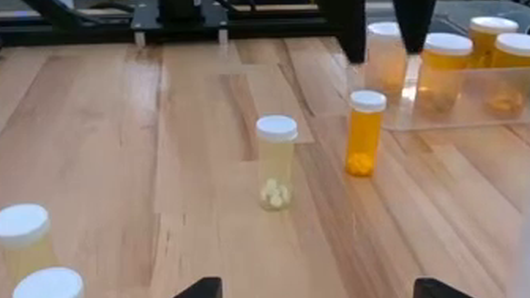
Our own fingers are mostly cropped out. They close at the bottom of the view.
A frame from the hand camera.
Q1. Would a 200 millimetres advance of the TCP along its approach vector fall short of the white cap located at (18,224)?
A1. no

Q2. lateral offset of the white cap located at (18,224) from the end effector's fingertips. Use a full sentence.
A2. For the fingers to line up with the white cap located at (18,224), the hand should shift 135 millimetres to the left.

